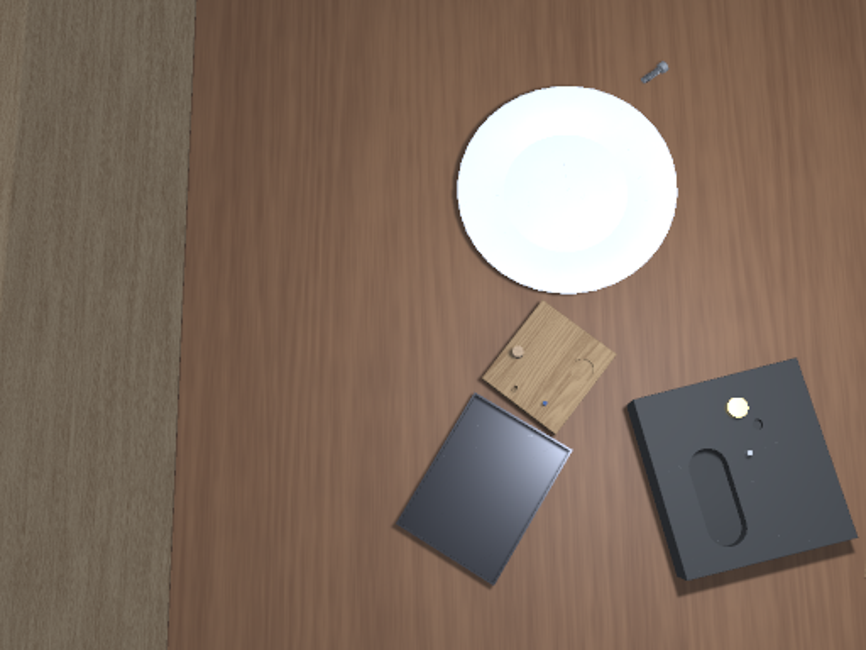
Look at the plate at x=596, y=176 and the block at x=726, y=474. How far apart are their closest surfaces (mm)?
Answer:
127 mm
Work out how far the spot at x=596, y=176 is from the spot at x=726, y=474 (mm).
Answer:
354 mm
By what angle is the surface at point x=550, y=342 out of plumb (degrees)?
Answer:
90 degrees
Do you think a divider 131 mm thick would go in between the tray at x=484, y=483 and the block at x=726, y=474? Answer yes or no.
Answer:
no
